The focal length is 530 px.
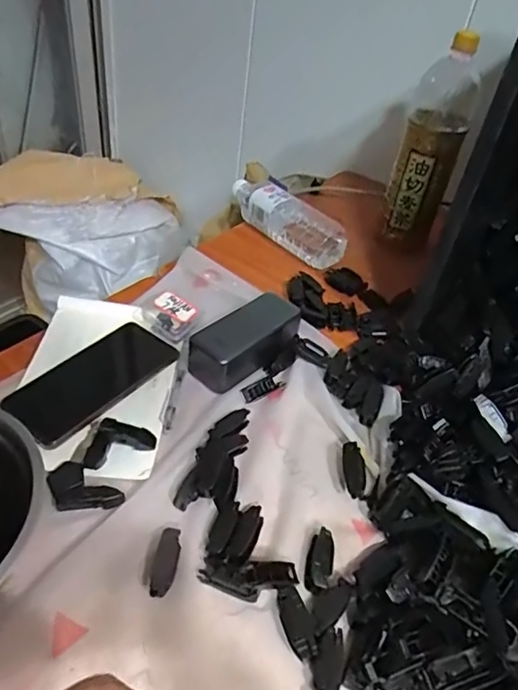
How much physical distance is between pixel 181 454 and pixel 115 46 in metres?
1.030

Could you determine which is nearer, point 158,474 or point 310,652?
point 310,652

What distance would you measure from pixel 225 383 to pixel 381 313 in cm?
23.1

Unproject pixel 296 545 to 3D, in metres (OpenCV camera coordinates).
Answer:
(0.031, 0.166, 0.436)

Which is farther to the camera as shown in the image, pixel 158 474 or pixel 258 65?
pixel 258 65

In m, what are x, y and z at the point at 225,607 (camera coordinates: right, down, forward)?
(-0.025, 0.196, 0.394)

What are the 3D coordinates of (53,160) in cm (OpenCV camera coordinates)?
(-42.2, -37.9, 108.4)

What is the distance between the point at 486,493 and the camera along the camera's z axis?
1.454ft

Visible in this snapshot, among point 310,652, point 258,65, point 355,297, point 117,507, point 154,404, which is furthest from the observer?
point 258,65

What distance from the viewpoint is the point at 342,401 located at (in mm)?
553

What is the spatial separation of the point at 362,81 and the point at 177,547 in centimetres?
113.6

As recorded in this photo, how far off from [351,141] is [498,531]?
2.842 feet

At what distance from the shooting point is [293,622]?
0.383 meters

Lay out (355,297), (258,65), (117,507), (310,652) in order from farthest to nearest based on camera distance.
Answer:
(258,65), (355,297), (117,507), (310,652)

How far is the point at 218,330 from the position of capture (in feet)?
1.797

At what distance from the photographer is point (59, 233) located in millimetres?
1107

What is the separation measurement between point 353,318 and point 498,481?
266 millimetres

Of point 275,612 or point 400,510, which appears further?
point 400,510

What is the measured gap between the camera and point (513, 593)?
0.386 meters

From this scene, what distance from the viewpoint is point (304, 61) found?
1.105 m

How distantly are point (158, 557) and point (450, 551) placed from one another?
0.226 metres

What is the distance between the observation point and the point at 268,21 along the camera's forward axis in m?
0.976

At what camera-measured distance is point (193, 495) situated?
448 millimetres
